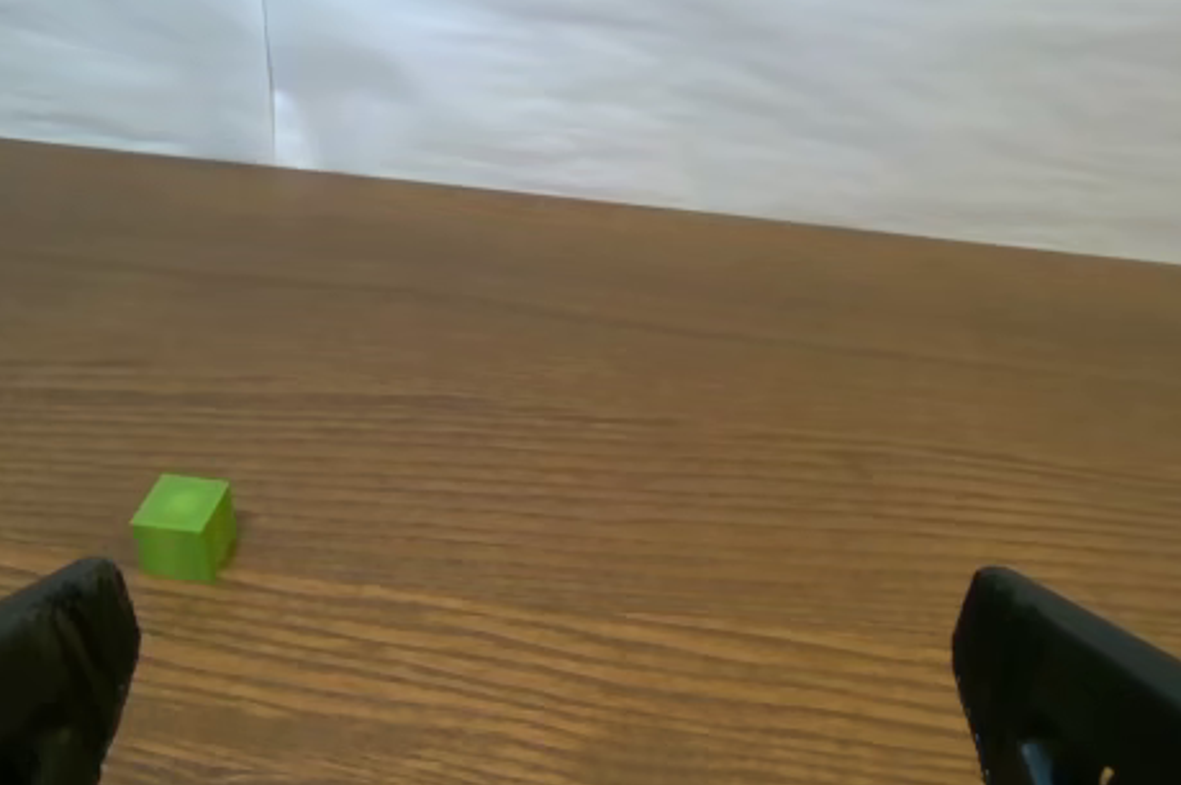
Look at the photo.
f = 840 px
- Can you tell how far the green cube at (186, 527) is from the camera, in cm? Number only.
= 29.2
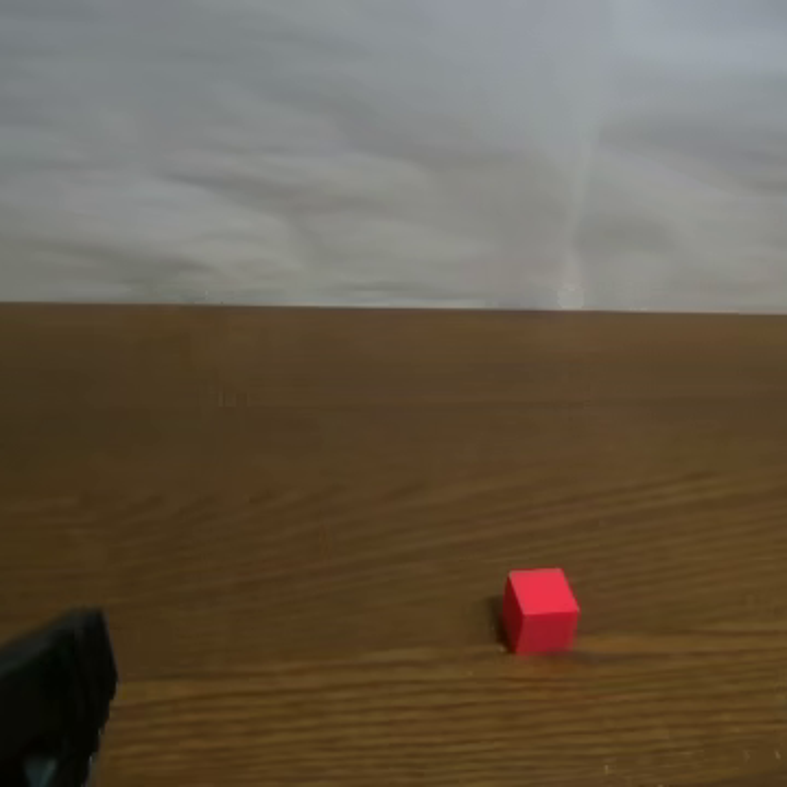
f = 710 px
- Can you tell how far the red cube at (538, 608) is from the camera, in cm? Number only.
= 31.0
